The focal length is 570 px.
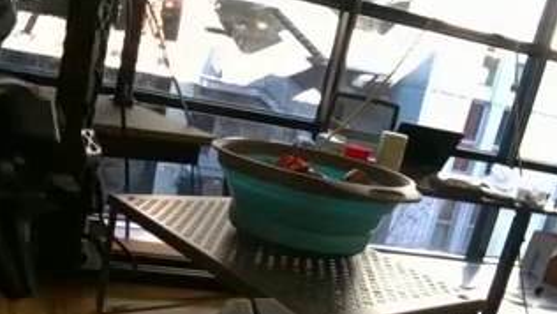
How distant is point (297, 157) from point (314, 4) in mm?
3160

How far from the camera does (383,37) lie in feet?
12.511

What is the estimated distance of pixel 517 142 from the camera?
13.837 feet

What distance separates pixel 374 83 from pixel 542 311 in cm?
186.6

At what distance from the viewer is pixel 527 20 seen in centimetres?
415.7

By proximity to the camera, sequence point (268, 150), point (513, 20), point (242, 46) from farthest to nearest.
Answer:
1. point (513, 20)
2. point (242, 46)
3. point (268, 150)

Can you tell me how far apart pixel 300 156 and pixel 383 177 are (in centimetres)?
9.9

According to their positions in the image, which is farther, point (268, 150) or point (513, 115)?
point (513, 115)

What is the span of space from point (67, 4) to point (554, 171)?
447.9 centimetres

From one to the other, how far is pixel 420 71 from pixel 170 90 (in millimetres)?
1632

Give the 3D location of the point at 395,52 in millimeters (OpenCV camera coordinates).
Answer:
(725, -653, 3850)

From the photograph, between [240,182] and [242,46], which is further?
[242,46]

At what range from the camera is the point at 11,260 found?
0.375 m

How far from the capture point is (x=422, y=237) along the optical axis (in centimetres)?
396.7

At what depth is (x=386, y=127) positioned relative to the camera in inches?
150.31

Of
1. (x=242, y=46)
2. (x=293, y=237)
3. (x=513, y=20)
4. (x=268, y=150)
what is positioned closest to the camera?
(x=293, y=237)

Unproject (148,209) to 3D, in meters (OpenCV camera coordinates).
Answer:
(-0.133, 0.053, 0.572)

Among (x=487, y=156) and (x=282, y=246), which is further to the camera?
(x=487, y=156)

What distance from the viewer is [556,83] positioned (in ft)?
14.304

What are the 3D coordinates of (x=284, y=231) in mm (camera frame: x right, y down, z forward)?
(4, 68, 514)

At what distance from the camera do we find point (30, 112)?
0.386 m

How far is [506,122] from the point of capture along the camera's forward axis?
4.189m

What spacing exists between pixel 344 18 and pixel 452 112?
98.3 cm
